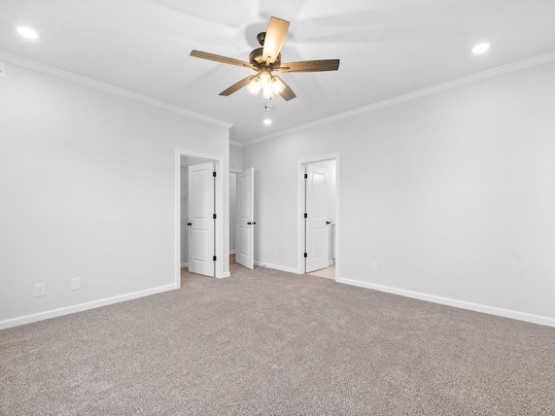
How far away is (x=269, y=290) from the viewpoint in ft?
13.1

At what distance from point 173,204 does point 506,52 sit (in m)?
4.30

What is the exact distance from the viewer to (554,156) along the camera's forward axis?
8.81 feet

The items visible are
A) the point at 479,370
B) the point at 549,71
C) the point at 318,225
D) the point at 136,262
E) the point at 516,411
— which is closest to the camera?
the point at 516,411

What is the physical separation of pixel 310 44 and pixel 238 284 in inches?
133

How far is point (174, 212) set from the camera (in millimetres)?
4034

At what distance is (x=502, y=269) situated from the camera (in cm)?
294

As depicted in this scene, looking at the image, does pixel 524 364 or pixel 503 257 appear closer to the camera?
pixel 524 364

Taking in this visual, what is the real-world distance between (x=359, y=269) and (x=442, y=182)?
5.59 ft

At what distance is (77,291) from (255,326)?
7.01 ft

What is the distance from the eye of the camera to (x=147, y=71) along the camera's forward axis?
300cm

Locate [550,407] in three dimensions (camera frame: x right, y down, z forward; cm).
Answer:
(162, 118, 159)

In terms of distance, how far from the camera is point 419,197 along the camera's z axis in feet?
11.7

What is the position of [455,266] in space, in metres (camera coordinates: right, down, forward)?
(2.15, 0.71, 3.26)

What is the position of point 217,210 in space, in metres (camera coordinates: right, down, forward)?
(-1.04, 0.04, 4.71)

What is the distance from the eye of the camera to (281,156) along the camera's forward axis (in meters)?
5.29

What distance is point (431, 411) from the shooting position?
1.56 meters

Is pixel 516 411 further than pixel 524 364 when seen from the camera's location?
No

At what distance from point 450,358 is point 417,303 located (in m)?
1.30

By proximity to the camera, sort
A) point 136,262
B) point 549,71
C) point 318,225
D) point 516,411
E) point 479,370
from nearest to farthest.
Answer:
point 516,411, point 479,370, point 549,71, point 136,262, point 318,225

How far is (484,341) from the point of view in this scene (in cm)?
239

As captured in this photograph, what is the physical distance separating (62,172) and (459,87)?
4703 mm

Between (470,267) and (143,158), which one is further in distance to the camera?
(143,158)
